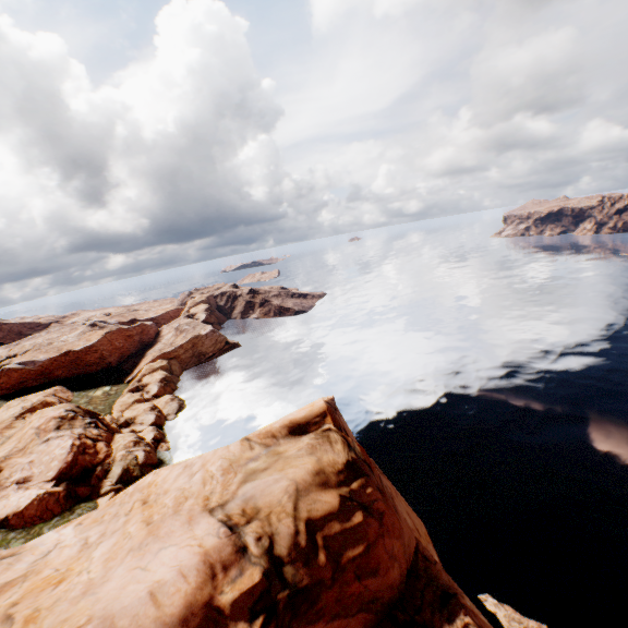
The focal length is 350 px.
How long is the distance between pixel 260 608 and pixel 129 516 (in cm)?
636

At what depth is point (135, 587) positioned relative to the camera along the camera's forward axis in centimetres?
913

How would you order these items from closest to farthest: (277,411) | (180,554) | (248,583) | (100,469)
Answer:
1. (248,583)
2. (180,554)
3. (100,469)
4. (277,411)

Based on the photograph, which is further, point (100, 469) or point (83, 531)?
point (100, 469)

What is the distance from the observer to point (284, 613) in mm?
9420

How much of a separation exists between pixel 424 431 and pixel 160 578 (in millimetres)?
40914

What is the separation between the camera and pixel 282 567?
1018 cm

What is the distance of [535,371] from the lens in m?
54.1

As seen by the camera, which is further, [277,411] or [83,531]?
[277,411]

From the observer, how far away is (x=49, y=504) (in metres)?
36.3

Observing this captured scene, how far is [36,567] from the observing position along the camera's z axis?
10380 mm

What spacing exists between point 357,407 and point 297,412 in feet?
125

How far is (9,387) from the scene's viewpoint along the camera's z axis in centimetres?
6731

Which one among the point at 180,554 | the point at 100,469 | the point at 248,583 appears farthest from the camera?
the point at 100,469

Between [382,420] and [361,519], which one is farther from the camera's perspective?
[382,420]

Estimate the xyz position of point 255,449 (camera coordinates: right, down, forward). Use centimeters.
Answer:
(-251, 588, 1469)

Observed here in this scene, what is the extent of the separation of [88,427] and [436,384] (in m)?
51.1

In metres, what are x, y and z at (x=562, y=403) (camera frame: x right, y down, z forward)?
(32.06, 11.88, 45.22)

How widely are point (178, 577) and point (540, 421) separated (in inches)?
1826

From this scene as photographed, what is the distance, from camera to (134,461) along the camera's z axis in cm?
4386

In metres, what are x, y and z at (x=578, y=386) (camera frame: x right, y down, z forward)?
(36.42, 10.25, 48.30)

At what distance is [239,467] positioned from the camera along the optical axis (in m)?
13.8

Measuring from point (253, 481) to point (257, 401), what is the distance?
48.7 meters
